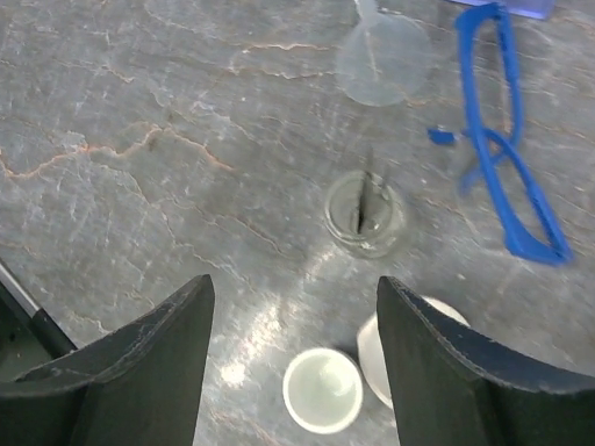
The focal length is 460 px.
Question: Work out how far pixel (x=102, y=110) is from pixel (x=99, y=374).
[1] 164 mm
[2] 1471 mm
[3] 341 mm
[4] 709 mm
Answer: [3] 341 mm

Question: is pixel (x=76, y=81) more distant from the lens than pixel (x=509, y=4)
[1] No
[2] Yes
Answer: [2] Yes

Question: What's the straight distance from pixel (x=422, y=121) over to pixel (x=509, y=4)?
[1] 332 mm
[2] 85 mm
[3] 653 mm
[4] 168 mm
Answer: [2] 85 mm

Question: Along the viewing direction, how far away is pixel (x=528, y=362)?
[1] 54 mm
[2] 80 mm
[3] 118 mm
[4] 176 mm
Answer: [2] 80 mm

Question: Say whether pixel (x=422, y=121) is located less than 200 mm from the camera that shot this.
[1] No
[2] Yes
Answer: [1] No

